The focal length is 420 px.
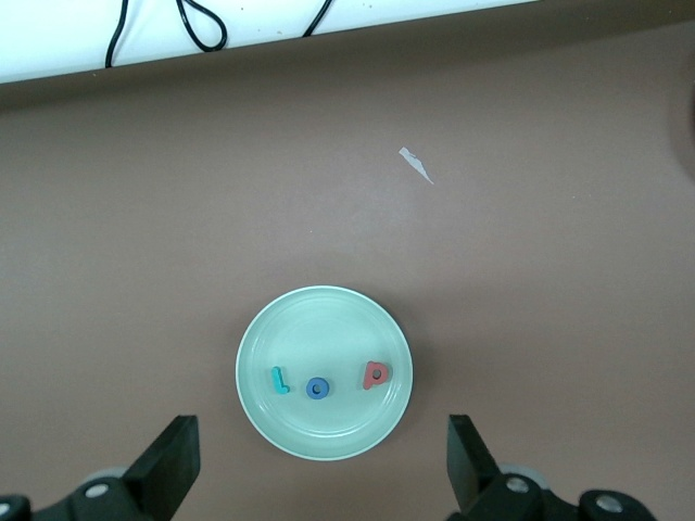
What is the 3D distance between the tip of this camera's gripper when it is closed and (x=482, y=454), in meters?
0.066

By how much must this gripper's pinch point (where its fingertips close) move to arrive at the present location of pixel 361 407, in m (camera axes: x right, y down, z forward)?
(0.022, 0.102, 0.322)

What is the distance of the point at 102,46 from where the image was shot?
0.490 m

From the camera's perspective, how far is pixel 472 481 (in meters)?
0.117

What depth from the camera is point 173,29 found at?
0.482m

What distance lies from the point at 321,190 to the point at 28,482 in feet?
1.647

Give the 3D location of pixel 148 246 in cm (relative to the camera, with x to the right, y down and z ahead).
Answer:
(-23.9, -2.2, 49.5)

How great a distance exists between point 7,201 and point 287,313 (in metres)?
0.363

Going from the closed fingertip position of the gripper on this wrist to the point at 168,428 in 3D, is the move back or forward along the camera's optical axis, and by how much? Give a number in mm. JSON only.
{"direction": "back", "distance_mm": 27}

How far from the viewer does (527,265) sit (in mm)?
482

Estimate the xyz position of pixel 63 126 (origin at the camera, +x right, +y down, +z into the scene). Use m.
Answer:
(-0.340, -0.164, 0.494)

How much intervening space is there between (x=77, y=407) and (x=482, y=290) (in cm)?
50.3

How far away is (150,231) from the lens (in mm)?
494

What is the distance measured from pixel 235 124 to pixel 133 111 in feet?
0.403

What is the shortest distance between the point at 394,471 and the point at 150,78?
1.784ft

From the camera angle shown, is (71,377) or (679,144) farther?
(71,377)

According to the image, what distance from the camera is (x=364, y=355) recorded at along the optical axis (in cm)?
48.5

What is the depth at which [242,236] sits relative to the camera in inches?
19.32

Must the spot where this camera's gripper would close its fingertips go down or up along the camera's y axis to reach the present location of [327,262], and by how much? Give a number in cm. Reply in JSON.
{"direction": "up", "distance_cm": 6.6}

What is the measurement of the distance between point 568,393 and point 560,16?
0.430 metres

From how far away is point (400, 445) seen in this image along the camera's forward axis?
0.493 metres

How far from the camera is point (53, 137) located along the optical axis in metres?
0.494

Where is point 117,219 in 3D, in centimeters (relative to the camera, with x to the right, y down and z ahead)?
(-27.6, -5.4, 49.5)
